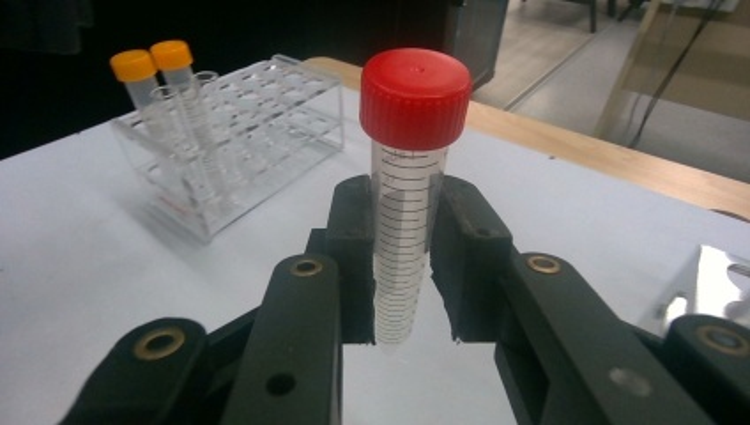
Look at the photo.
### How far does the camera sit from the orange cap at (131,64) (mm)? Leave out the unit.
217

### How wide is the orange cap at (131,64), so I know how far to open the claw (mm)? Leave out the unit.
21

